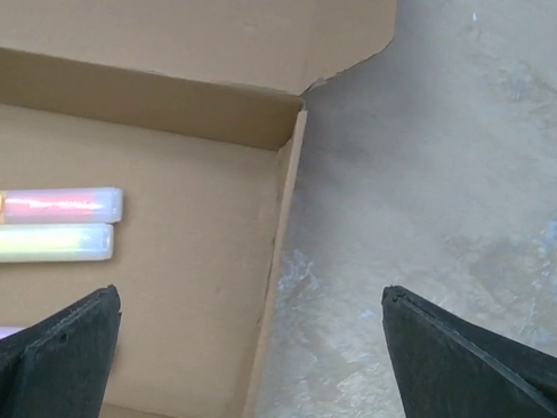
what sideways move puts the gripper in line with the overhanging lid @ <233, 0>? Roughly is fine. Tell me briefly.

From here, 14 millimetres to the left.

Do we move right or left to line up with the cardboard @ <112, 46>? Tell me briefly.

Going by the photo, left.

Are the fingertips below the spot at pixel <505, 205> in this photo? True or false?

True.

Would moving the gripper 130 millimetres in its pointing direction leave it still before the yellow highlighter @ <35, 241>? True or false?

False.

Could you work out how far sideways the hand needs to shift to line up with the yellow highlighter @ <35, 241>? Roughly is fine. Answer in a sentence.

I'd say 134 millimetres to the left.

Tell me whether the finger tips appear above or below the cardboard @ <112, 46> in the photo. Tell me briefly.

In the photo, the finger tips are below the cardboard @ <112, 46>.

